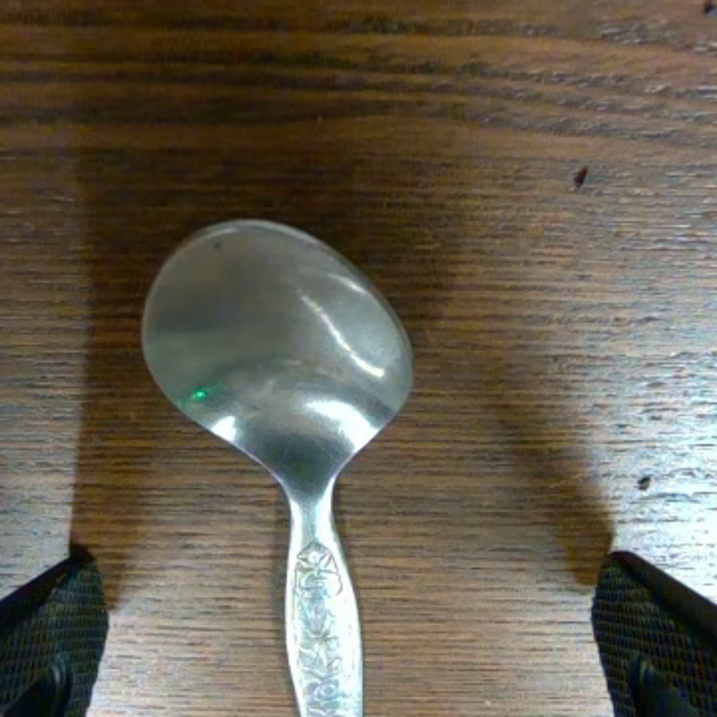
Find the gripper displacement, left-right and up-down in the camera view, that aligns it with the spoon located at 275,341. [cm] Roughly is fine. Positive means right and down. -1, -4
